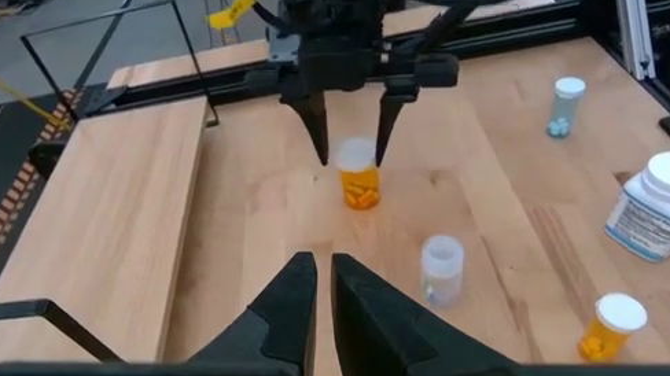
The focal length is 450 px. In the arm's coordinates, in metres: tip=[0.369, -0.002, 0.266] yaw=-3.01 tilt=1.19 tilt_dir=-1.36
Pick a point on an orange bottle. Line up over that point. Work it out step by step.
Orange bottle: pixel (359, 180)
Where the gripper would land: below the picture
Gap right in the picture ≈ 0.027 m
Gap up in the picture ≈ 0.272 m
Picture right, in the arm's axes = (cos(yaw), sin(yaw)) = (cos(-3.01), sin(-3.01)) = (-0.991, -0.131)
Picture up, in the arm's axes = (-sin(yaw), cos(yaw)) = (0.131, -0.991)
Move = gap right × picture right + gap up × picture up = 0.027 × (-0.991, -0.131) + 0.272 × (0.131, -0.991) = (0.009, -0.273) m
Target = tip + move = (0.369, -0.002) + (0.009, -0.273) = (0.378, -0.275) m
Length of the move = √(0.009² + (-0.273)²) = 0.273 m
Lined up before the move (within 0.02 m)? 0.273 ≥ 0.02, so no
